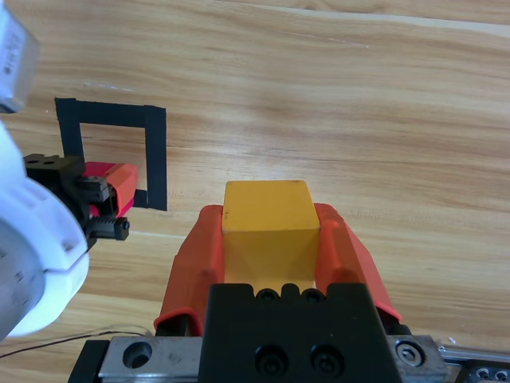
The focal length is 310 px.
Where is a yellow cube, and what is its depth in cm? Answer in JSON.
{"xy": [272, 227], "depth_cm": 12.6}
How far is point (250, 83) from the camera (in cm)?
26.8
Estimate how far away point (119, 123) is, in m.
0.287
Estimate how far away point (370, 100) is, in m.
0.269
